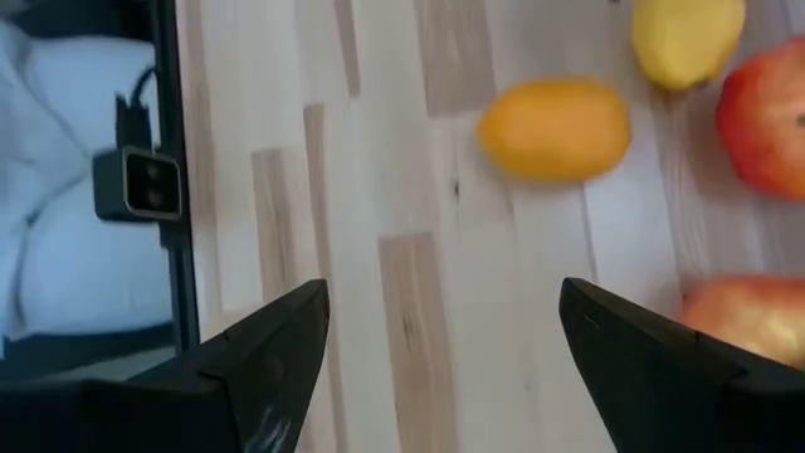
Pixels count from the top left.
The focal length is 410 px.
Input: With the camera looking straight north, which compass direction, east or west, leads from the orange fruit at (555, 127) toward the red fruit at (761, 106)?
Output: east
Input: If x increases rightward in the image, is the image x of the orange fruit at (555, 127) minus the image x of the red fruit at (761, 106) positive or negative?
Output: negative
